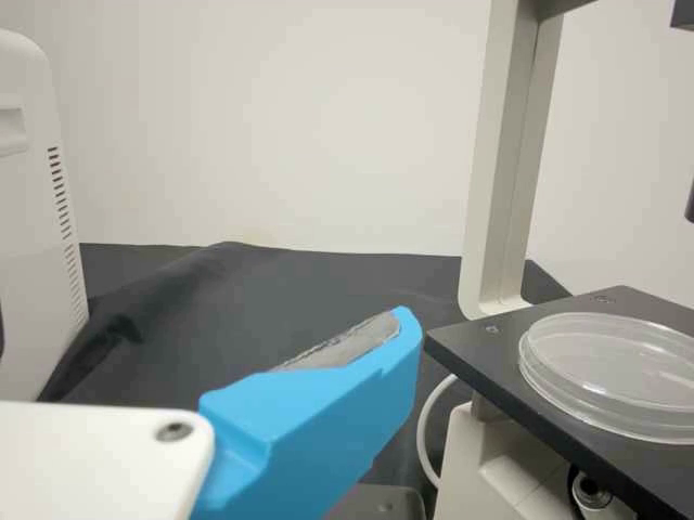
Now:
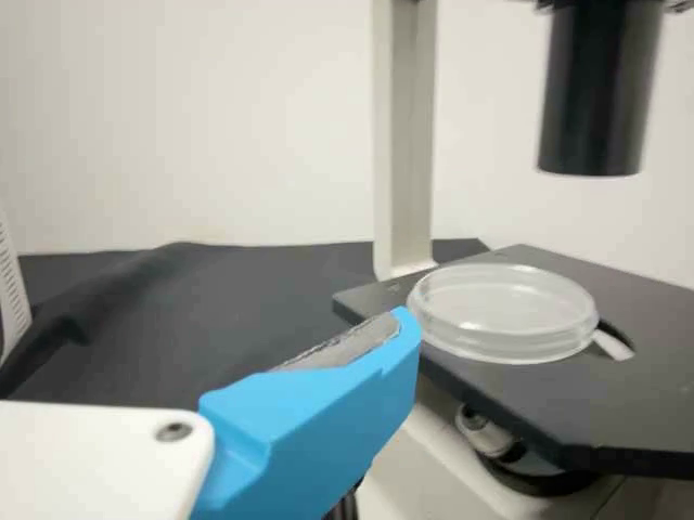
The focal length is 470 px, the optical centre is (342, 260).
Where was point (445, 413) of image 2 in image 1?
[538, 470]
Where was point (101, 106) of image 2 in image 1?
[165, 103]
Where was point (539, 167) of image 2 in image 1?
[690, 215]
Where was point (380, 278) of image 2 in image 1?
[466, 312]
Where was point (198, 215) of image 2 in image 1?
[250, 216]
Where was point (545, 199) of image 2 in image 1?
[613, 226]
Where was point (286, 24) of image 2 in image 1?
[355, 30]
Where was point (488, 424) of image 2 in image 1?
[612, 502]
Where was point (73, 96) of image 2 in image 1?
[139, 92]
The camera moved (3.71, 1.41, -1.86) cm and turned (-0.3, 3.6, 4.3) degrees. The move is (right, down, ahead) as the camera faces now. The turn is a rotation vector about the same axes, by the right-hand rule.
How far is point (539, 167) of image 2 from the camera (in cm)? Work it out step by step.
Same point in image 1: (690, 215)
Lens distortion: small
Corrected for the turn = (690, 215) rotated by (0.3, -3.6, -4.3) degrees = (642, 191)
Parallax in x = 642 − 539 = 103 px
Pixels from centre = 642 − 342 = 300 px
Depth = (focal length × move right − pixels from centre × move ahead) / parallax = (470 × 3.71 − 300 × (-1.86)) / 103 = (1743.7 − (-558)) / 103 = 2301.7 / 103 = 22.3 cm
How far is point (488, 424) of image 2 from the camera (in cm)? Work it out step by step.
Same point in image 1: (612, 502)
Lens distortion: small
Corrected for the turn = (612, 502) rotated by (0.3, -3.6, -4.3) degrees = (590, 472)
Parallax in x = 590 − 488 = 102 px
Pixels from centre = 590 − 342 = 248 px
Depth = (focal length × move right − pixels from centre × move ahead) / parallax = (470 × 3.71 − 248 × (-1.86)) / 102 = (1743.7 − (-461.28)) / 102 = 2204.98 / 102 = 21.6 cm
